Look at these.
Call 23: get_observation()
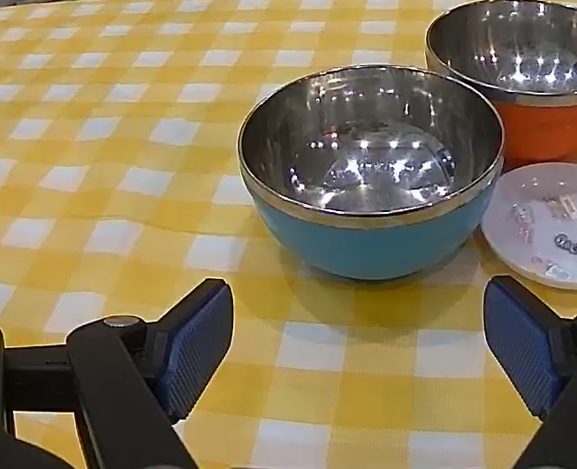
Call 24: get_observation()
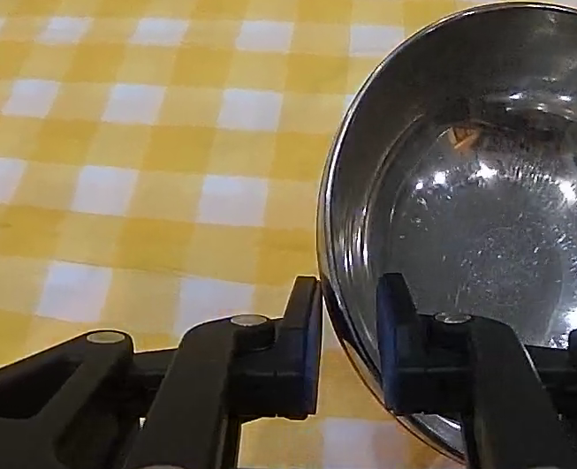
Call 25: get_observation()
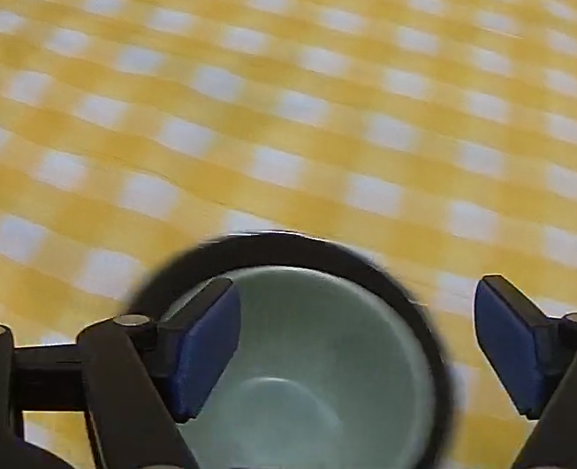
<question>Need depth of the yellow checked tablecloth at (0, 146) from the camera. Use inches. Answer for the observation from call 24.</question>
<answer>13 inches.</answer>
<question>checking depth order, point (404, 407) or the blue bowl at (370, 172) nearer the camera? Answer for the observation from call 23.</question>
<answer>Point (404, 407).</answer>
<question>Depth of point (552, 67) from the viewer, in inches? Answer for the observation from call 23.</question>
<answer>16 inches.</answer>
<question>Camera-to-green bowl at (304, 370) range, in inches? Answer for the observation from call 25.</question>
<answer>11 inches.</answer>
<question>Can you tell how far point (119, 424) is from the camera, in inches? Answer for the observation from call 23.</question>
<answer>3 inches.</answer>
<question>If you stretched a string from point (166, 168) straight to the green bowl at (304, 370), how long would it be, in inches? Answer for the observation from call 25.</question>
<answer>7 inches.</answer>
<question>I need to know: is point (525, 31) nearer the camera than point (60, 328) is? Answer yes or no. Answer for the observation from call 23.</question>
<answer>No.</answer>
